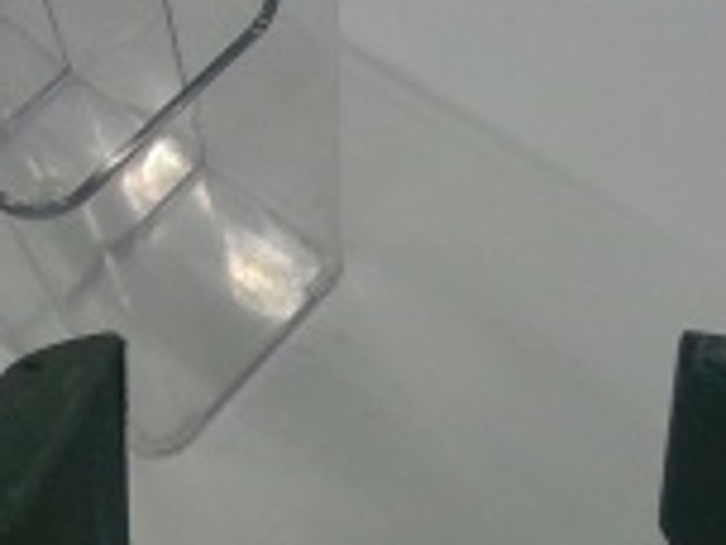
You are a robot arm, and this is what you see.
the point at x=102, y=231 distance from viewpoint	5 in
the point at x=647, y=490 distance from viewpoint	8 in
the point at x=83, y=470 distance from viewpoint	3 in
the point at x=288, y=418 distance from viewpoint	8 in
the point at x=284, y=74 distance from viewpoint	6 in
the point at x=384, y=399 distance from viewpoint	8 in
